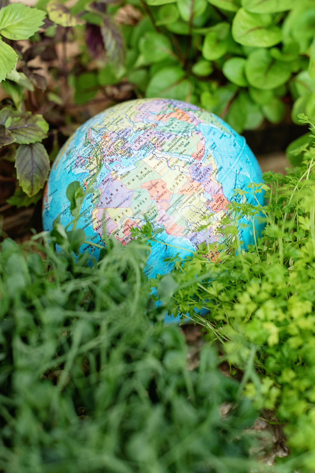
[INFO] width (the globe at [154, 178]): 19.4 cm
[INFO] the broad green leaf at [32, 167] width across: 3.5 cm
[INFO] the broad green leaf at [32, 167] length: 5.3 cm
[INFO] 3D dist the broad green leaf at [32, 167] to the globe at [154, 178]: 13.6 cm
